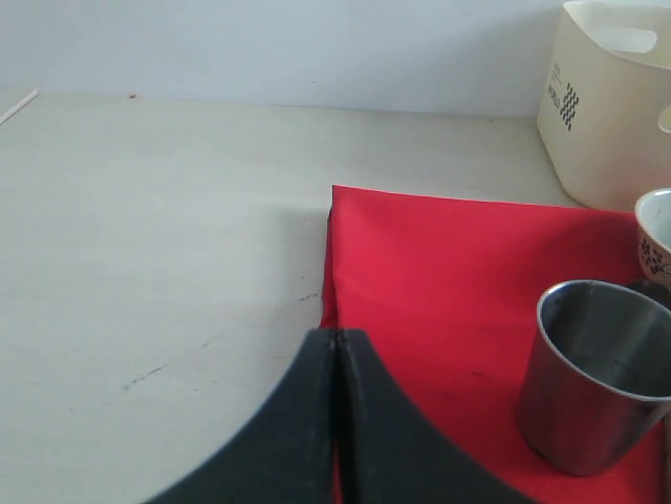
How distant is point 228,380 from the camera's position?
318 millimetres

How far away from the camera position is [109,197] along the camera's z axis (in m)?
0.470

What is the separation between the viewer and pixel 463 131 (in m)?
0.625

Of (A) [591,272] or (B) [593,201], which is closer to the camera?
(A) [591,272]

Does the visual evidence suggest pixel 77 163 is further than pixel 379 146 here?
No

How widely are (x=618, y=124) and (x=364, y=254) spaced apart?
0.254 m

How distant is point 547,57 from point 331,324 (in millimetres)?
456

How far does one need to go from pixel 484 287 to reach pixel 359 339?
0.976ft

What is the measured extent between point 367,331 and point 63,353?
19.3cm

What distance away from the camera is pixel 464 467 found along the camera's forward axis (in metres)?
0.067

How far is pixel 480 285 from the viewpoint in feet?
1.268

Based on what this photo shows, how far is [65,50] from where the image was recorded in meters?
0.619

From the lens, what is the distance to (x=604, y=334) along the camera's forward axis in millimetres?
290

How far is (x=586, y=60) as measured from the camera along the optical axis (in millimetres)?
487

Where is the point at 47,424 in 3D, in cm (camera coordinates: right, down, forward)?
(-15.8, 10.9, 28.9)

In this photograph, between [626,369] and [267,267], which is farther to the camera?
[267,267]

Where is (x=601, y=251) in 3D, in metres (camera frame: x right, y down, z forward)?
(0.214, 0.018, 0.417)
